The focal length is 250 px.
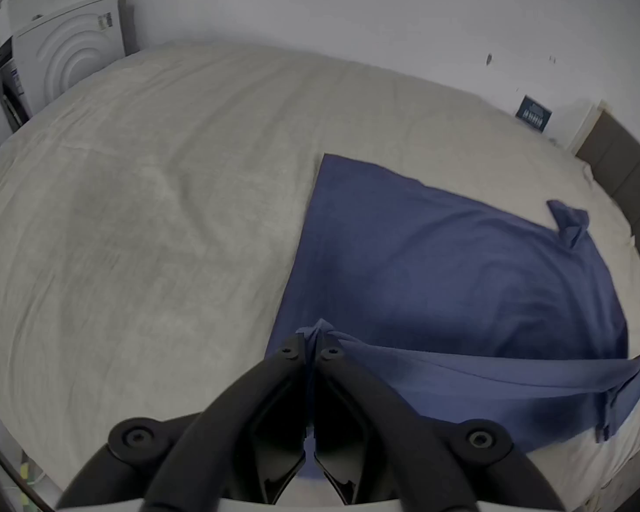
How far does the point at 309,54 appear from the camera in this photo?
630mm

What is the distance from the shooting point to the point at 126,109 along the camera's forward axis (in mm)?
329

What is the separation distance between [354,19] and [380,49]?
0.491 ft

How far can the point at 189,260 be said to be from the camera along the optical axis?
209mm

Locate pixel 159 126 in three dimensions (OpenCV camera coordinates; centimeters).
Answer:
(-25.9, -20.1, 30.5)

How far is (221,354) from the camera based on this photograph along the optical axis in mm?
176

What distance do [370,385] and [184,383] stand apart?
0.517ft

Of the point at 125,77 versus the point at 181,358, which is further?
the point at 125,77

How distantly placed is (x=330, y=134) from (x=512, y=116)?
2.886ft

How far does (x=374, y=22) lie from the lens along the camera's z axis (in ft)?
1.915

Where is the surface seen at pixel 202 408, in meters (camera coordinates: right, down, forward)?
(-0.086, 0.118, 0.152)

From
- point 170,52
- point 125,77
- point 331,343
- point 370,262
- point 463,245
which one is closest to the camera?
point 331,343

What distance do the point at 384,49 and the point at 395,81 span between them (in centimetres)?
26.1

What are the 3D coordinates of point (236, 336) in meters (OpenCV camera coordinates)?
(-0.066, 0.066, 0.185)

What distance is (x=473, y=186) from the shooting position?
335 mm

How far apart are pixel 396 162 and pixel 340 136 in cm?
9.2

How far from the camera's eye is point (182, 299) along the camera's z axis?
0.628ft

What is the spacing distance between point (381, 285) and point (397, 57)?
903mm

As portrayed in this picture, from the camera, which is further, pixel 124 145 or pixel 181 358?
pixel 124 145

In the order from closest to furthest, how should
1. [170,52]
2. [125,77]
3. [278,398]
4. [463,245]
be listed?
[278,398] < [463,245] < [125,77] < [170,52]

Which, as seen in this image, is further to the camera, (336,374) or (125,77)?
(125,77)

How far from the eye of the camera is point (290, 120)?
34.9 cm

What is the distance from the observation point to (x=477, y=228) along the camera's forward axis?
28.5 cm
